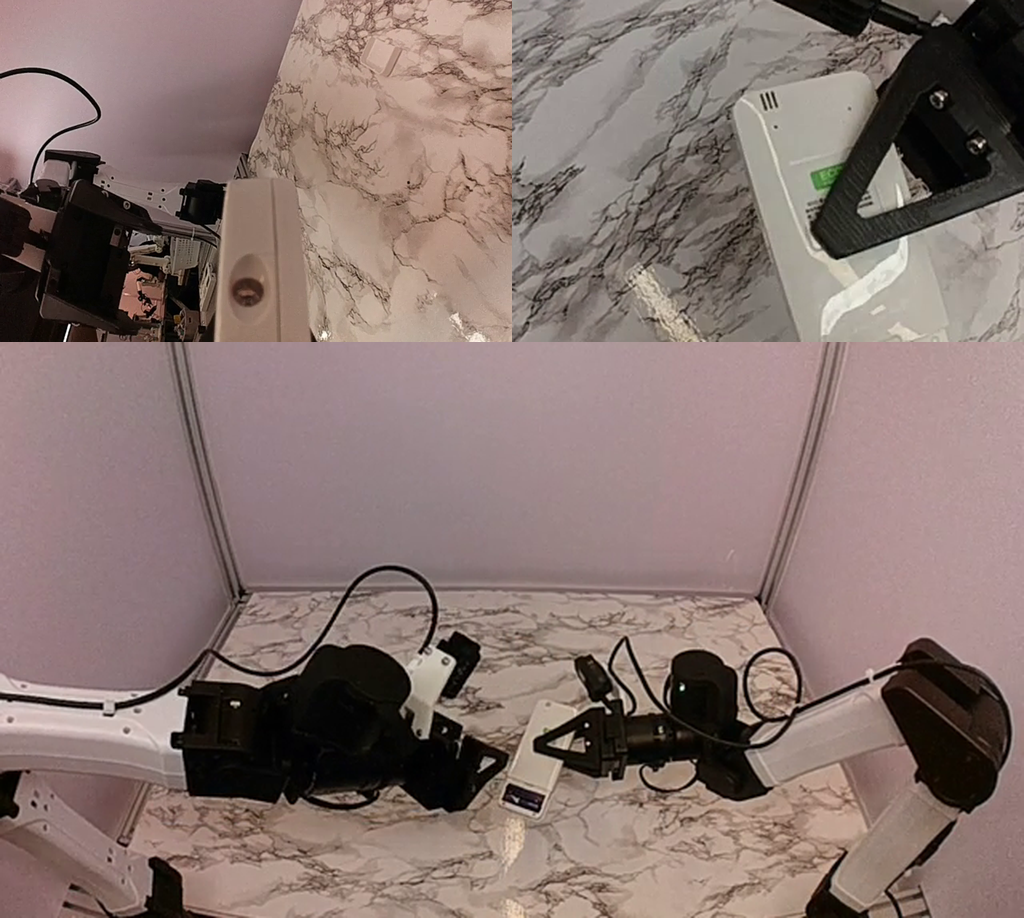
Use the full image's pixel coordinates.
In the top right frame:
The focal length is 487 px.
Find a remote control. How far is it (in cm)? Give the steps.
Location: (788, 162)
Edge pixels: (780, 280), (909, 238)
Span in the image = sqrt((909 - 780)^2 + (280 - 238)^2) = 136 px
Real span: about 4.8 cm
Depth = focal length * real span / span in the image = 487 * 4.8 / 136 = 17.2 cm
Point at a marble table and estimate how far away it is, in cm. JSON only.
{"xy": [572, 126], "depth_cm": 36.5}
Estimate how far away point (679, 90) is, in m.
0.397
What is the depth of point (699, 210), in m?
0.341
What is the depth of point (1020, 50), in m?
0.148
